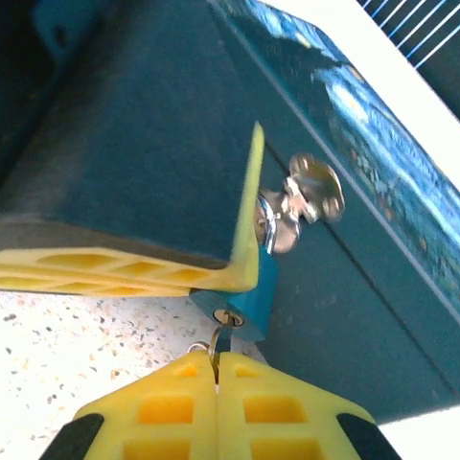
1. Is the axis the gripper points along more than 3 cm away from the padlock at (258, 287)?
No
2. Hey, if I nudge the gripper 3.5 cm forward, are the fingertips going to end up short of the padlock at (258, 287)?
No
